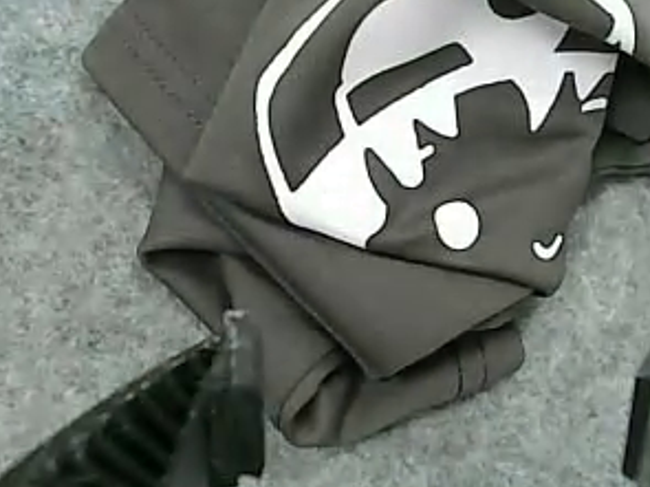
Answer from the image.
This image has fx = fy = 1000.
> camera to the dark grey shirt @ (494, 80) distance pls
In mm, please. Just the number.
217
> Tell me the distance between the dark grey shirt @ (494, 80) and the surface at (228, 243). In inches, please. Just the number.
2.7
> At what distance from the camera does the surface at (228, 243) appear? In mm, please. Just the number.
227
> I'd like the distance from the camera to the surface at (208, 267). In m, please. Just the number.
0.235
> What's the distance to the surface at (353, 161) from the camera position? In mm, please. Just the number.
211
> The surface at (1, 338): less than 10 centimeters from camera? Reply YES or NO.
NO
